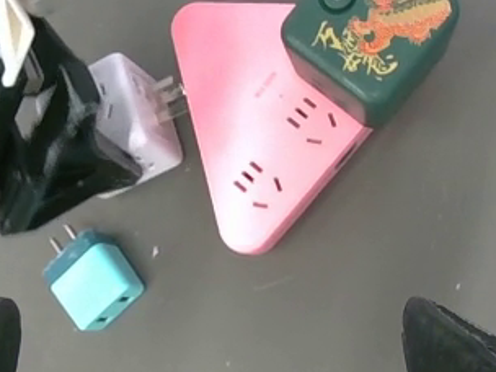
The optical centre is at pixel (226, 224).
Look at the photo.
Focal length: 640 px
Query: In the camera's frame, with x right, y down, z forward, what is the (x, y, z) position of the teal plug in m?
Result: (-0.076, 0.029, 0.360)
